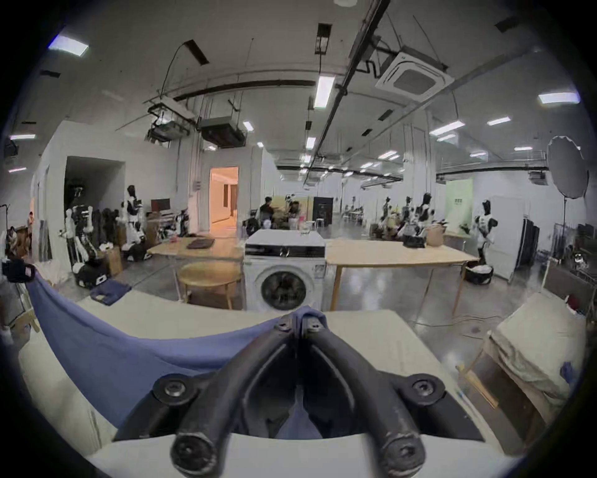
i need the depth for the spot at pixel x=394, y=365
0.50 m
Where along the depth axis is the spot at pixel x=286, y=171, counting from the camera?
7.82 m
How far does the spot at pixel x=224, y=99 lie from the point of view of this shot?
4.89 m
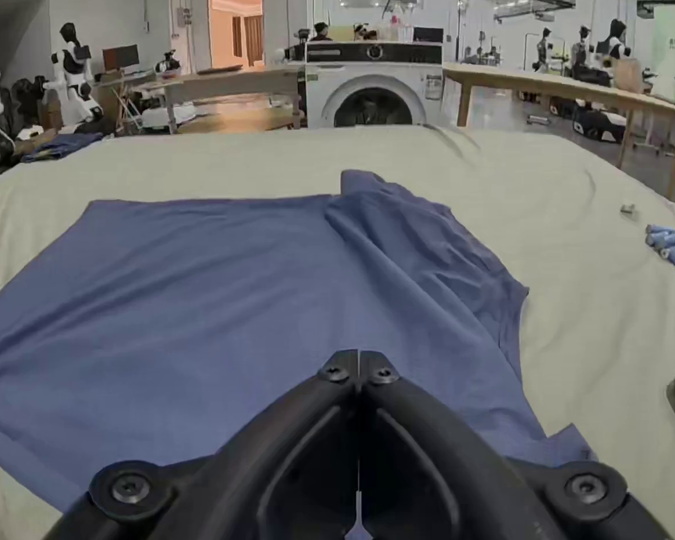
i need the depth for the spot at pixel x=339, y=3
5.94 m
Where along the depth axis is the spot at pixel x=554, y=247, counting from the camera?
0.38 m
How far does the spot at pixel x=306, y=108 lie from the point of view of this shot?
1.29 m
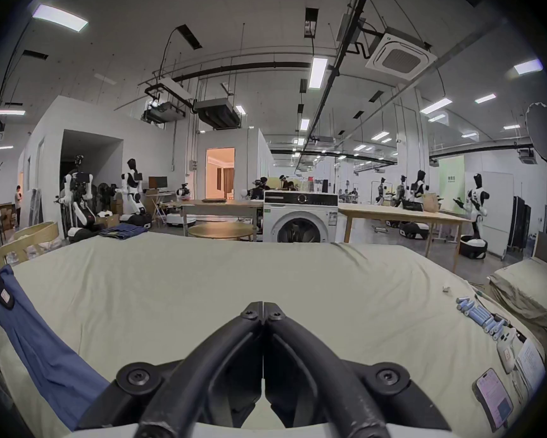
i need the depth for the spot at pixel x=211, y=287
0.48 m
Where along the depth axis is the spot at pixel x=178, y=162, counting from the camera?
5.46 m
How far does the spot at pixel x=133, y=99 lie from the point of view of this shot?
3.99 m
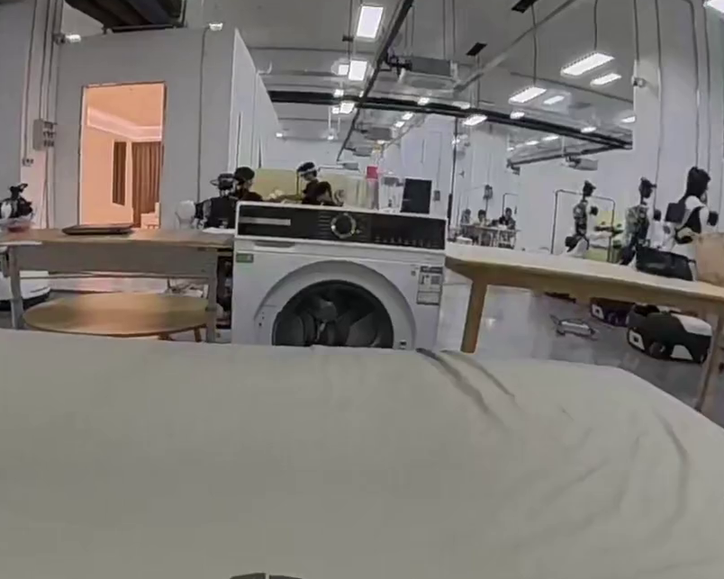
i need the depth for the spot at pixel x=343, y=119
7.95 m
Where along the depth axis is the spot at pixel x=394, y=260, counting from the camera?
1.41 m
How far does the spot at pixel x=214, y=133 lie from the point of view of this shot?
5.98 m
